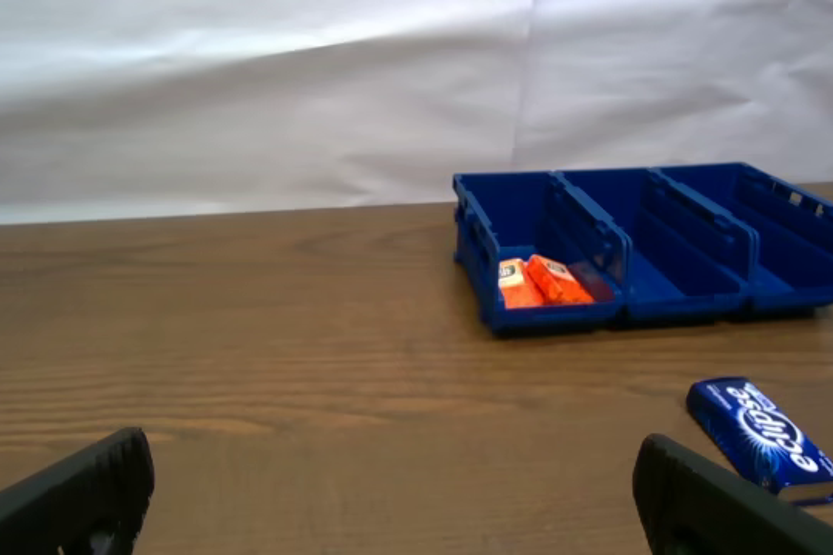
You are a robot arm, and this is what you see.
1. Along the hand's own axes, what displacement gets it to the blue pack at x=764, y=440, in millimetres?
right by 199 mm, down by 125 mm, forward by 145 mm
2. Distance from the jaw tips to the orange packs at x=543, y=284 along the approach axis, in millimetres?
about 285 mm
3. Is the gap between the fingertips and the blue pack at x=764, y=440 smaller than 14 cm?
no
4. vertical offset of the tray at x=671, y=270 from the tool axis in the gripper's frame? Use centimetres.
down by 11.9 cm
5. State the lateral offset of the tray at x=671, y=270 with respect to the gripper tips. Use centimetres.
right by 23.7 cm
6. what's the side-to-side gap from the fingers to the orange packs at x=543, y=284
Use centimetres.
right by 10.8 cm
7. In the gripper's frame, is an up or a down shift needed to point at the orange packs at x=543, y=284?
down
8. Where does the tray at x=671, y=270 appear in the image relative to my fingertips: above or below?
above
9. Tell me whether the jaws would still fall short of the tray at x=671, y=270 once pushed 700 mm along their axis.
no
